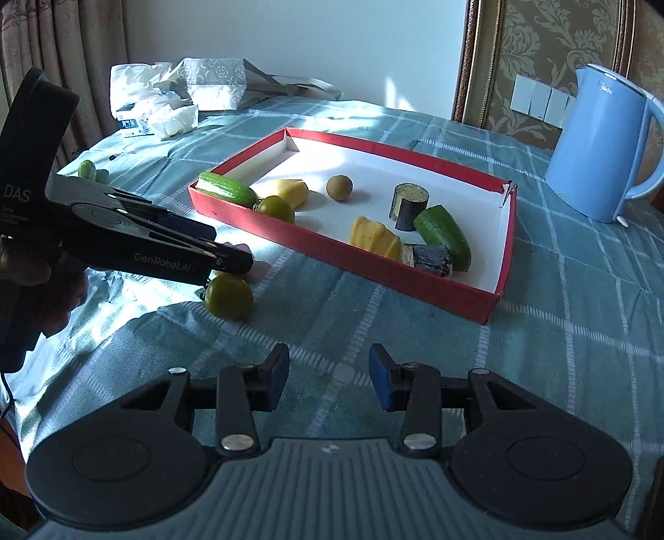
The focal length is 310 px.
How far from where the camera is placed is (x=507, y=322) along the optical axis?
0.221 metres

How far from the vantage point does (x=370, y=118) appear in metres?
0.535

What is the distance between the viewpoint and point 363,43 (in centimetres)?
63.6

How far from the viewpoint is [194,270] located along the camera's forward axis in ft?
0.549

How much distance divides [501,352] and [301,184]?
24.1 cm

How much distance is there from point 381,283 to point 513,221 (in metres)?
0.148

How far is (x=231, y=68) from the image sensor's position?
0.514m

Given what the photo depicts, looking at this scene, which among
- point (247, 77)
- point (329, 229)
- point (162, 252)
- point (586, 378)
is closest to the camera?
point (162, 252)

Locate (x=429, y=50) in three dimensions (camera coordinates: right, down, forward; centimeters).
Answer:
(24.5, -54.9, 58.0)

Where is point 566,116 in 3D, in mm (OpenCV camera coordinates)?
(540, -362, 478)

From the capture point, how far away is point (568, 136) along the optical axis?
339mm

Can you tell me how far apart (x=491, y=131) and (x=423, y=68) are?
9.08 inches

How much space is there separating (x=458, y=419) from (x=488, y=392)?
0.110 meters

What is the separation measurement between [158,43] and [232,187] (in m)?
1.087

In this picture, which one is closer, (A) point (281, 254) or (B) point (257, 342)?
(B) point (257, 342)

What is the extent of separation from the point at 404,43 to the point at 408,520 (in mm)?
849

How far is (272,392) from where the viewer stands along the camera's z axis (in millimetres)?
92

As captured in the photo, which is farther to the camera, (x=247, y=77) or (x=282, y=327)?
(x=247, y=77)

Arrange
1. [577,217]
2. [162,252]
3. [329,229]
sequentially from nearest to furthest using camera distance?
[162,252] < [329,229] < [577,217]

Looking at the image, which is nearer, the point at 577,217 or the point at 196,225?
the point at 196,225

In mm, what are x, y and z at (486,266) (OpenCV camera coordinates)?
(147, -9, 263)

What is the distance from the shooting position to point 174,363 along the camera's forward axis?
19.5 cm

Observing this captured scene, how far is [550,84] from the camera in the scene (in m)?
0.458
